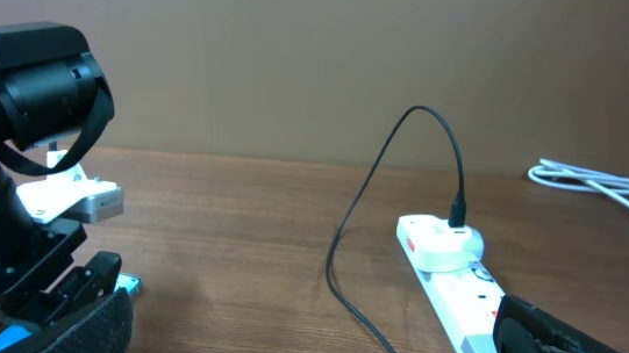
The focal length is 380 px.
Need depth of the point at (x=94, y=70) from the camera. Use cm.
23.7 cm
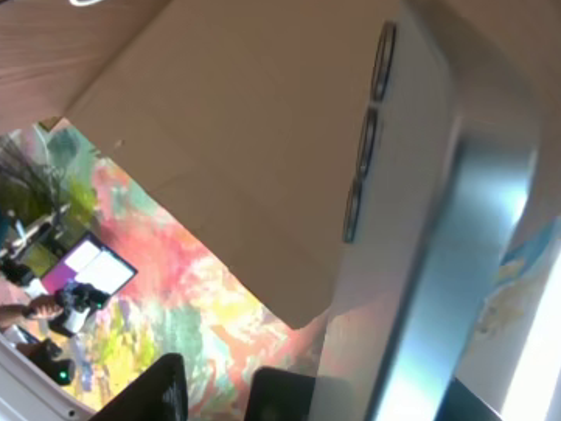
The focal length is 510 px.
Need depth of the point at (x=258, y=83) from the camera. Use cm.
91.2 cm
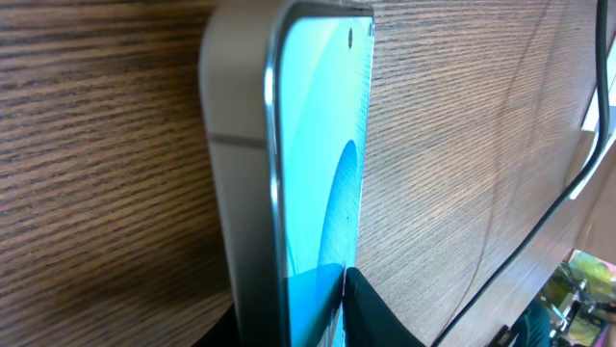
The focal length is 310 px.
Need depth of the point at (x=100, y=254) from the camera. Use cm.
6.9 cm
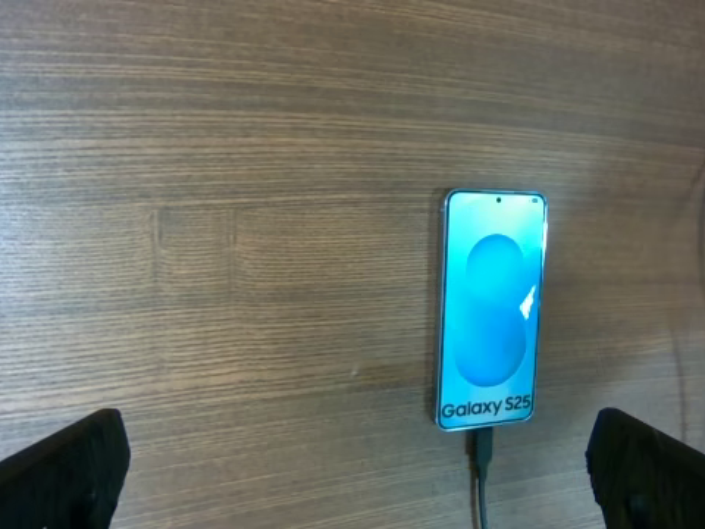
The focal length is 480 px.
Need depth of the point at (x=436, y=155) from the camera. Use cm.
28.0 cm
